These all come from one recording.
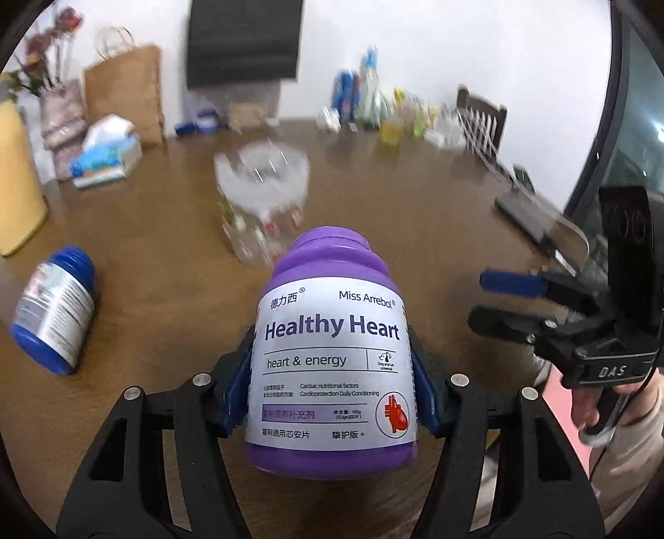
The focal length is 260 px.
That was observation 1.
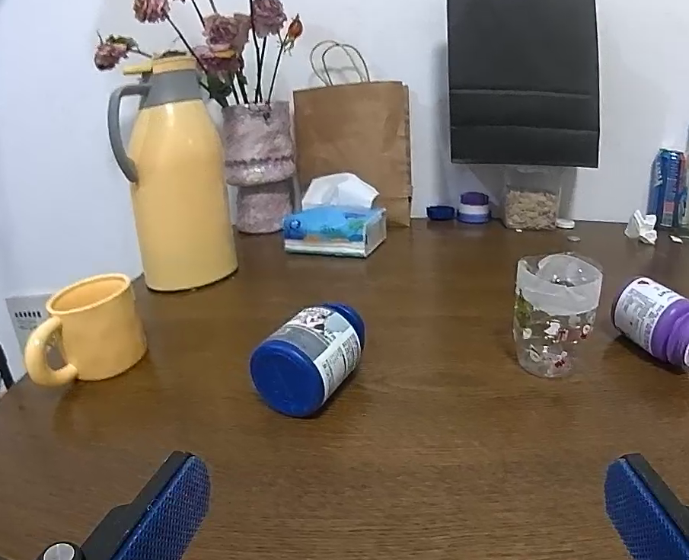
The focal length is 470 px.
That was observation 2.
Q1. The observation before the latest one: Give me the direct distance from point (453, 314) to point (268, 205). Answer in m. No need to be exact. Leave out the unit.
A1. 0.18

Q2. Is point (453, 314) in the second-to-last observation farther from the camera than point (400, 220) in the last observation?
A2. No.

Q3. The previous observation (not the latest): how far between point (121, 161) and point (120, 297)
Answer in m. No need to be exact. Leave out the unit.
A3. 0.31

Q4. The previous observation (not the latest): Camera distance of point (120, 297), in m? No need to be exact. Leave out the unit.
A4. 0.17

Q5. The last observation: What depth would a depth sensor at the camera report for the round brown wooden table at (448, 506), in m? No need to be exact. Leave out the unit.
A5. 0.25

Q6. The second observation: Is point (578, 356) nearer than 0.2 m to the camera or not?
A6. No.

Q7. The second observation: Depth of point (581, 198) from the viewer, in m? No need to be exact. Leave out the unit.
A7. 0.85

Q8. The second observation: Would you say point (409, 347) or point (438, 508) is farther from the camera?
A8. point (409, 347)

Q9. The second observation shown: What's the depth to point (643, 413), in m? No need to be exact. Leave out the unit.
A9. 0.30

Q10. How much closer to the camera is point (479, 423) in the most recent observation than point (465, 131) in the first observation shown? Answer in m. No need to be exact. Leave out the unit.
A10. 0.45

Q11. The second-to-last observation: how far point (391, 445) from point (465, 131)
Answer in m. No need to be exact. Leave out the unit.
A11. 1.03

